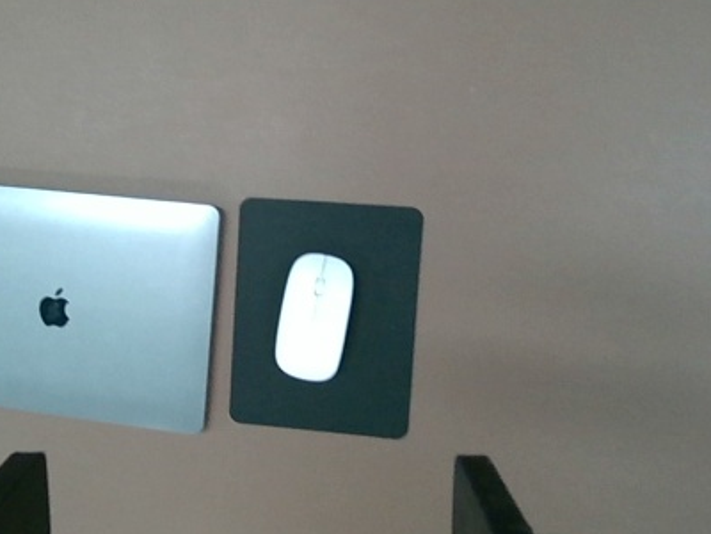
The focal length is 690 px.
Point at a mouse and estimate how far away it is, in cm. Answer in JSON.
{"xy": [315, 315], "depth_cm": 60.7}
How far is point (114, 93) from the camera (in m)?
0.634
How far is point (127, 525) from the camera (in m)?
0.656
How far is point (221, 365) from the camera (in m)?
0.636
